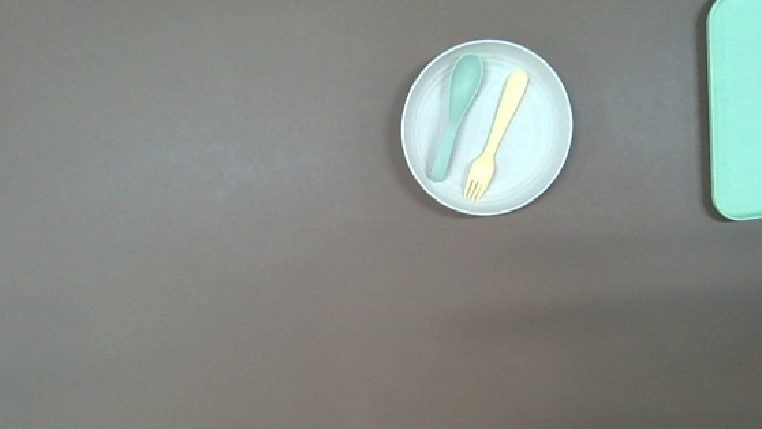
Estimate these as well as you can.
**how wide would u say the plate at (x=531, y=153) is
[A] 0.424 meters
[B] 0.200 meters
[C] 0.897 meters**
B

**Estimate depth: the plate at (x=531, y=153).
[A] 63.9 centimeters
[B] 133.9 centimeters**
A

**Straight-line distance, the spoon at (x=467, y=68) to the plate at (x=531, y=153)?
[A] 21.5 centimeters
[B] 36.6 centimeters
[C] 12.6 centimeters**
C

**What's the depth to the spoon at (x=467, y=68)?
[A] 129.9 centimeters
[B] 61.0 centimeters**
B

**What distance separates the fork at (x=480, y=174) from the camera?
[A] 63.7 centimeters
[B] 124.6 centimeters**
A

